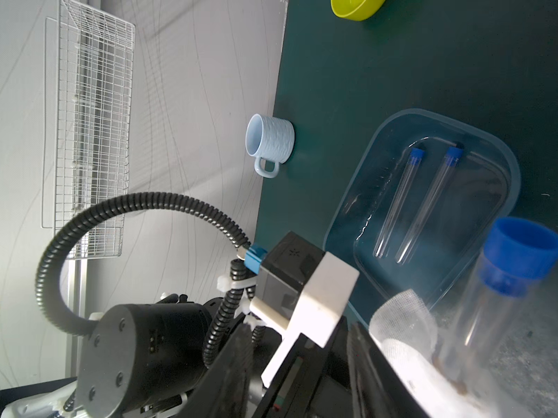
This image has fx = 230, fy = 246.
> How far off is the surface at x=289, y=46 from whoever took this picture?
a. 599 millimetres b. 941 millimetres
a. 599 millimetres
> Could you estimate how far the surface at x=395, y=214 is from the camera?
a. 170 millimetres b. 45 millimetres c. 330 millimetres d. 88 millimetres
c. 330 millimetres
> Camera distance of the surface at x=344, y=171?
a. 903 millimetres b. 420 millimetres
b. 420 millimetres
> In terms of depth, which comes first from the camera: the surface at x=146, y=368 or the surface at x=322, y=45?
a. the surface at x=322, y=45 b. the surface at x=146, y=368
b. the surface at x=146, y=368
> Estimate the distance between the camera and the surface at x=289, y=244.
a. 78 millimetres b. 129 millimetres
b. 129 millimetres
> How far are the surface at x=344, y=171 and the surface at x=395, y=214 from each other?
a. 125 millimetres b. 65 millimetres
a. 125 millimetres
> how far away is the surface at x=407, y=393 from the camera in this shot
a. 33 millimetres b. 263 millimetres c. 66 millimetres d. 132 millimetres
c. 66 millimetres
